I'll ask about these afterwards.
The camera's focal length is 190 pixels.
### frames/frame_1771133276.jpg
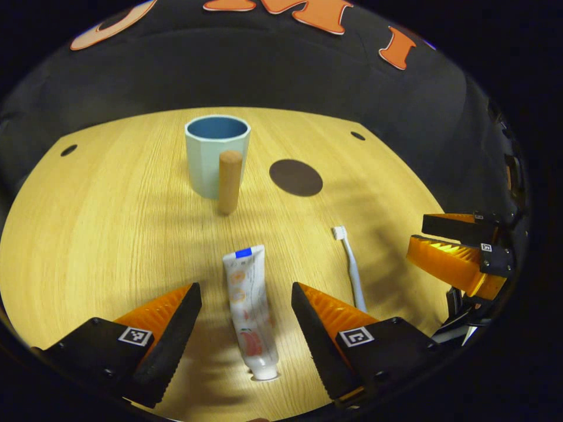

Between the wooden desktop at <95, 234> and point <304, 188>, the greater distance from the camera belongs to point <304, 188>.
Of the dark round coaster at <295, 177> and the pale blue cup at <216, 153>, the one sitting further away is the dark round coaster.
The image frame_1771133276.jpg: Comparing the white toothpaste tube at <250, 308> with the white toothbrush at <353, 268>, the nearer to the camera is the white toothpaste tube.
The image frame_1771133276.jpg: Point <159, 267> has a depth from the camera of 155 millimeters.
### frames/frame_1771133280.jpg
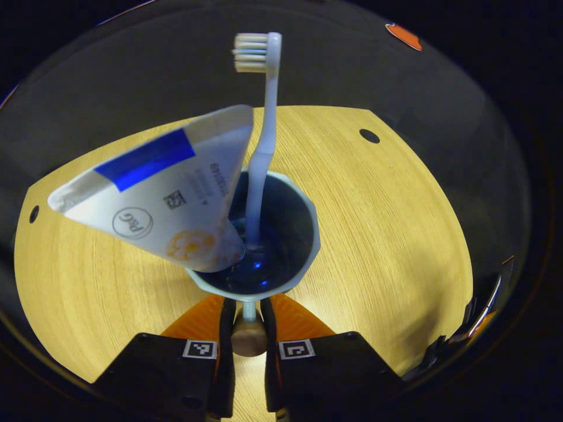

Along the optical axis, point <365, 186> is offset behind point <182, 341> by 289 millimeters.
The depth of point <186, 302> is 204 millimeters.
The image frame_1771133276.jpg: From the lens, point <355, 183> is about 331 millimeters away.
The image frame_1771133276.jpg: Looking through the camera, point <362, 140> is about 481 millimeters away.
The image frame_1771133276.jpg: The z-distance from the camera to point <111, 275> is 126 millimeters.
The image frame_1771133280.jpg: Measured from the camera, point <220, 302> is 102 millimeters away.
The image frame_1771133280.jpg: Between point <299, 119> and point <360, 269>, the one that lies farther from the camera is point <299, 119>.
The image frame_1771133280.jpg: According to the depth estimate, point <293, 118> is 396 millimeters from the camera.
